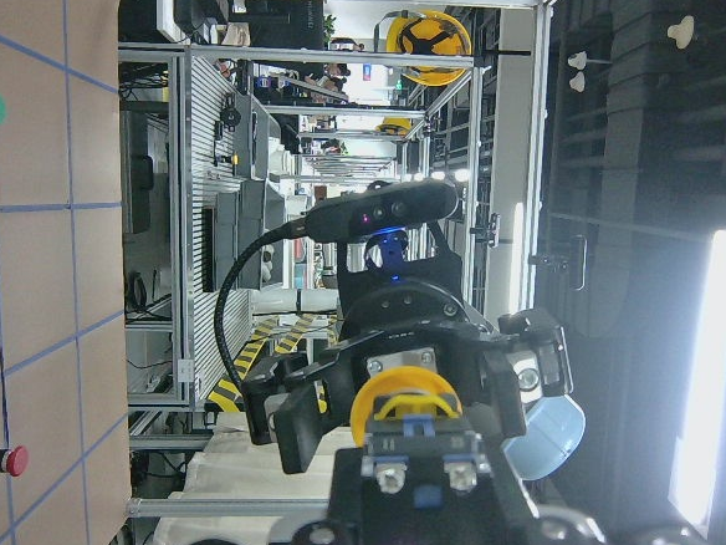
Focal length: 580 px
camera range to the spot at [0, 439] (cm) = 84
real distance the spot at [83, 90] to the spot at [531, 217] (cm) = 100
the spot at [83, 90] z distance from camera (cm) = 107
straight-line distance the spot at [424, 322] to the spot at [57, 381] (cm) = 93
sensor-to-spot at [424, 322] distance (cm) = 26
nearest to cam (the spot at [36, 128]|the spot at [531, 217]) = spot at [36, 128]
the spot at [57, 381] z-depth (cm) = 100
